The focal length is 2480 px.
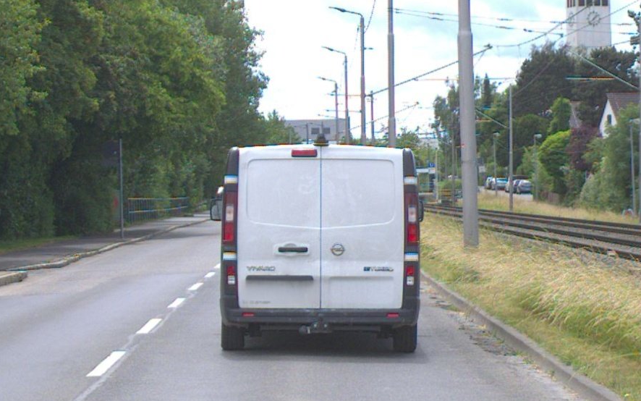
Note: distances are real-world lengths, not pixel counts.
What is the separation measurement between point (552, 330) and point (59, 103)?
1611 inches

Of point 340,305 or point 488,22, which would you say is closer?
point 340,305

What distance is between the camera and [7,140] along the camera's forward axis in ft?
214

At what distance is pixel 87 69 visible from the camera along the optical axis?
65538 millimetres

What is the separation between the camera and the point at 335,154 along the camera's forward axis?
21998mm

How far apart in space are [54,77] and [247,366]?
43141mm

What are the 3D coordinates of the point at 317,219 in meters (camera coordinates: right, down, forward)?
(-0.02, 0.17, 21.92)

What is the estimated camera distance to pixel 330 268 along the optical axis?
21.9 m

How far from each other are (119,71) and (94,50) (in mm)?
6476

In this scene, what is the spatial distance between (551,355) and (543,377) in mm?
2226

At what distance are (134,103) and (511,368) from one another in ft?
180

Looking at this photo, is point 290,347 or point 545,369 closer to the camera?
point 545,369

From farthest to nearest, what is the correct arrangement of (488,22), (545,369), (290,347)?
(488,22) → (290,347) → (545,369)

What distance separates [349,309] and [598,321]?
7.58 ft

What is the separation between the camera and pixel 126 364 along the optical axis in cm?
2115

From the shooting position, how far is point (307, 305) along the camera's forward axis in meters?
21.9

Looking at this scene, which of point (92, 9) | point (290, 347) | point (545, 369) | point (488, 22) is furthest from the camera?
point (92, 9)

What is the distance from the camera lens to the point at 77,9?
219 ft

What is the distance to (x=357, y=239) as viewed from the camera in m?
21.9

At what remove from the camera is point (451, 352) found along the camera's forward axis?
23358mm

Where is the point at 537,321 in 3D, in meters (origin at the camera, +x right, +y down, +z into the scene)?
(2.29, 1.27, 26.04)

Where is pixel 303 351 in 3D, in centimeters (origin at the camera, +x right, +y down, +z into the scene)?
(-16, 140, 2315)
